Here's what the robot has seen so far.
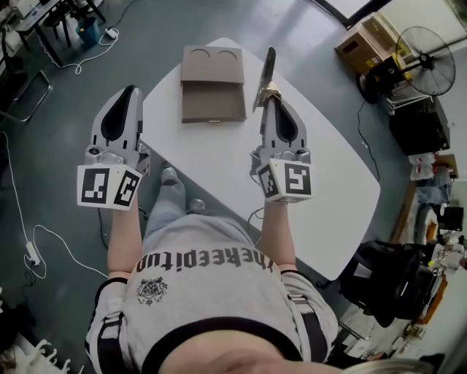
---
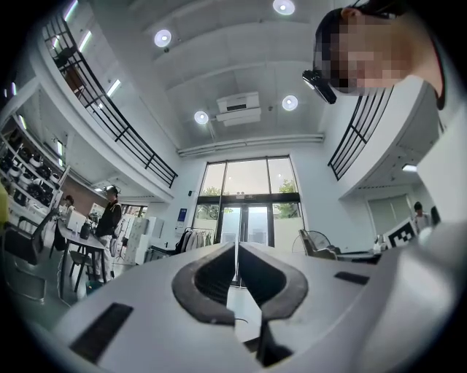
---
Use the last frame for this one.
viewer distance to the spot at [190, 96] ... 3.45m.
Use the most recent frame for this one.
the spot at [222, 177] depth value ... 4.16m.
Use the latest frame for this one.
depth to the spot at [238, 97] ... 3.03m.
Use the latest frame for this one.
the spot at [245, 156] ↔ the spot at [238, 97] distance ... 2.15m.
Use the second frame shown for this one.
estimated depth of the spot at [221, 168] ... 4.44m.
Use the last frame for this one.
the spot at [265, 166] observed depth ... 4.07m.
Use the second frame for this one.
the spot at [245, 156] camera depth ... 4.31m.
